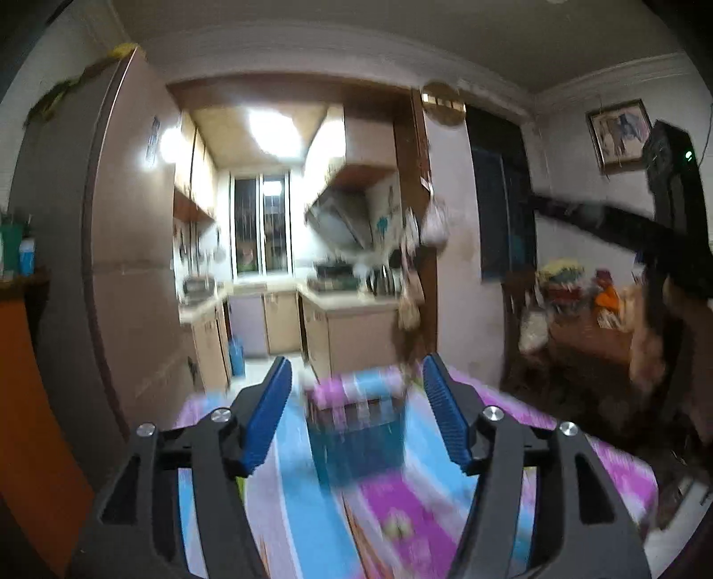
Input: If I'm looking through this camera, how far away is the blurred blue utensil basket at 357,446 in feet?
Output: 1.1
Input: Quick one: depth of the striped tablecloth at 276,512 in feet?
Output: 0.9
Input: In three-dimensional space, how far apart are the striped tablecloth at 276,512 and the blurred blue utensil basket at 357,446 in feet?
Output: 0.5
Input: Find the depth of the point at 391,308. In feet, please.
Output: 5.6
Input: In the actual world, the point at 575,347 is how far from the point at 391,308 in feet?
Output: 3.6
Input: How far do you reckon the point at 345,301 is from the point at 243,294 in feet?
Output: 4.8
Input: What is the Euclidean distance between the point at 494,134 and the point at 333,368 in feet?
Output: 6.8
